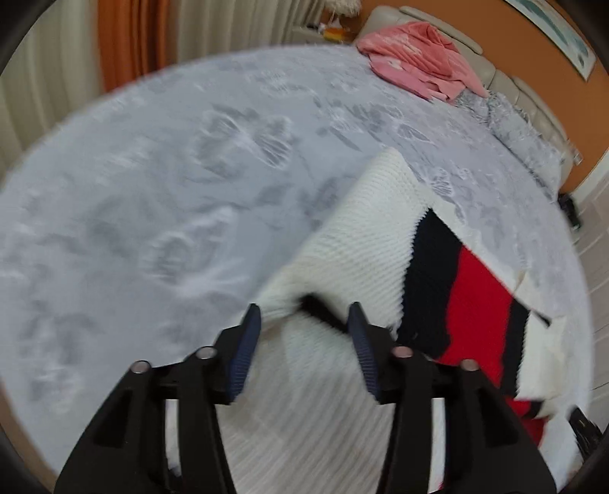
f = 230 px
the white knit sweater at [354, 243] further than 100 millimetres from cam
True or false?
=> true
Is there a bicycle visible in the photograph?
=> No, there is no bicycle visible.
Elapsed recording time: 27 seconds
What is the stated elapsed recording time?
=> 27 seconds
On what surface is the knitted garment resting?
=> The garment is resting on a bed.
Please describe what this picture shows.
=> A black two-fingered gripper is positioned over a white knitted garment with black and red bands, which lies on a grey patterned bedspread in a bedroom with a pink cloth near the headboard.
